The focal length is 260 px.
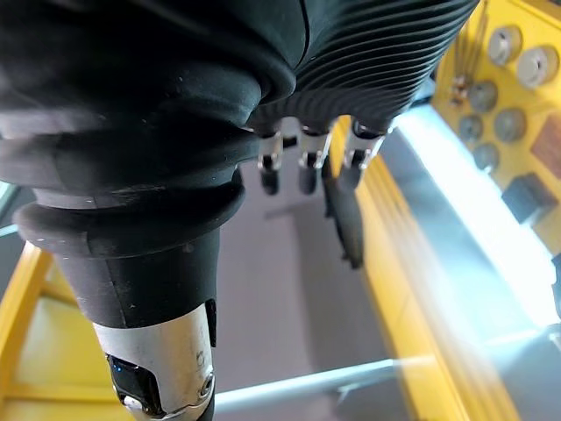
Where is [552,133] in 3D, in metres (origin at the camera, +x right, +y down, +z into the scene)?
(0.641, -0.203, 0.588)

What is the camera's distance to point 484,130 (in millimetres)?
787

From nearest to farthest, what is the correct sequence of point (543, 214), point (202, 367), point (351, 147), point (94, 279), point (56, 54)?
point (56, 54) → point (94, 279) → point (202, 367) → point (351, 147) → point (543, 214)

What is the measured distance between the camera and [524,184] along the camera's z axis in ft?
2.31

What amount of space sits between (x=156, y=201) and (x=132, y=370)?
0.05 metres

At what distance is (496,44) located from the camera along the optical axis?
0.66 meters

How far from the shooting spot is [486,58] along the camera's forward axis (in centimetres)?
70.3

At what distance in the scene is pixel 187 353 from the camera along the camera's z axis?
8.0 cm

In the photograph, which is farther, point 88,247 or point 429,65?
point 429,65

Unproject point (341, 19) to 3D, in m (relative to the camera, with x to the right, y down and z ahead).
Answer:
(0.019, -0.055, 0.072)

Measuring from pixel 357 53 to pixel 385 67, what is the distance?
1.3 cm

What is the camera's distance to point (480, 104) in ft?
2.54

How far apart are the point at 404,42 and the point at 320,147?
0.08 meters

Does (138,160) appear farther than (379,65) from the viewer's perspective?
No

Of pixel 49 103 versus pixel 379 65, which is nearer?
pixel 49 103

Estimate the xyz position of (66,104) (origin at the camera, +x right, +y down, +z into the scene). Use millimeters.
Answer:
(-34, -19, 43)

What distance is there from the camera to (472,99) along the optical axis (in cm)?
79.3

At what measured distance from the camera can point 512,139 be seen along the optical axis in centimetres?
70.1

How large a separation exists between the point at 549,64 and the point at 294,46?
809 mm

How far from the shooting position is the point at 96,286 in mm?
64

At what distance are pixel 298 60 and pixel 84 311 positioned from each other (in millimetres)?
88

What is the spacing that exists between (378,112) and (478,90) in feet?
3.02

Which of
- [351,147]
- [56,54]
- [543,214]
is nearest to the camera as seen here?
[56,54]
